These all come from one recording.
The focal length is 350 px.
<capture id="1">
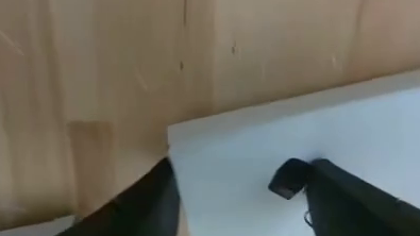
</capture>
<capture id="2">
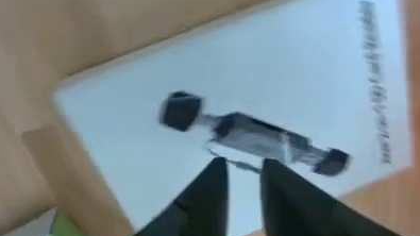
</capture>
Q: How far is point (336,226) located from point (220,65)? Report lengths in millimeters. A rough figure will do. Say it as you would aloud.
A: Seventy-one millimetres.
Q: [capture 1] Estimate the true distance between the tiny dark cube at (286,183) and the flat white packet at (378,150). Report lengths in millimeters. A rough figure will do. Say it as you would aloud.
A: Thirty millimetres.
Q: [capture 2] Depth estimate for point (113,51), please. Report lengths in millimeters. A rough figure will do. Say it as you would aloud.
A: One hundred twenty-one millimetres.
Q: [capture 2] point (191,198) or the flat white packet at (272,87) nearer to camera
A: Point (191,198).
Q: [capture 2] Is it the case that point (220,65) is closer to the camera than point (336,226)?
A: No.
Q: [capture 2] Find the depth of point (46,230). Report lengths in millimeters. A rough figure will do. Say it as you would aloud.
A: One hundred thirty-six millimetres.
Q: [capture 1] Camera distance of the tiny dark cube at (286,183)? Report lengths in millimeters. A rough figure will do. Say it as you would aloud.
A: One hundred millimetres.
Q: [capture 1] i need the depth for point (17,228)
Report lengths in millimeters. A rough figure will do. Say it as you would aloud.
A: One hundred seventeen millimetres.
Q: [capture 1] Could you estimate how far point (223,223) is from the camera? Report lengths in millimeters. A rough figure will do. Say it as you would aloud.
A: One hundred four millimetres.
